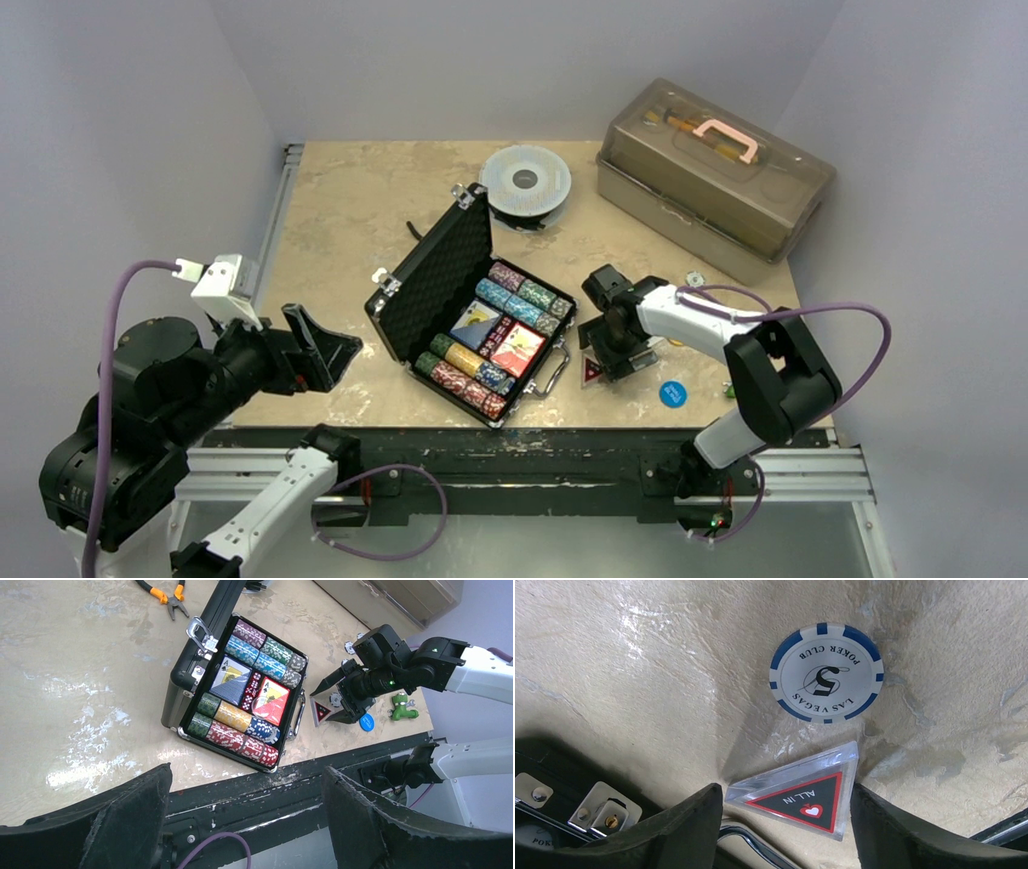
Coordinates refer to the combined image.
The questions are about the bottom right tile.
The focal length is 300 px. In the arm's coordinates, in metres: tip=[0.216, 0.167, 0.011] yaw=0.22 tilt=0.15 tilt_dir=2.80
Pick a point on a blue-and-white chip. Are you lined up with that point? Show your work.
Blue-and-white chip: pixel (827, 672)
Spot straight below the gripper: (786, 790)
Offset right in the picture ≈ 0.015 m
Offset up in the picture ≈ 0.067 m
Picture right, in the arm's axes = (cos(yaw), sin(yaw)) = (cos(0.22), sin(0.22)) = (0.976, 0.218)
Picture up, in the arm's axes = (-sin(yaw), cos(yaw)) = (-0.218, 0.976)
Move = offset right * picture right + offset up * picture up = 0.015 * (0.976, 0.218) + 0.067 * (-0.218, 0.976) = (0.000, 0.069) m
Target = tip + move = (0.216, 0.167) + (0.000, 0.069) = (0.216, 0.236) m
Length of the move = sqrt(0.000^2 + 0.069^2) = 0.069 m
Lined up (within 0.02 m)? 0.069 >= 0.02, so no
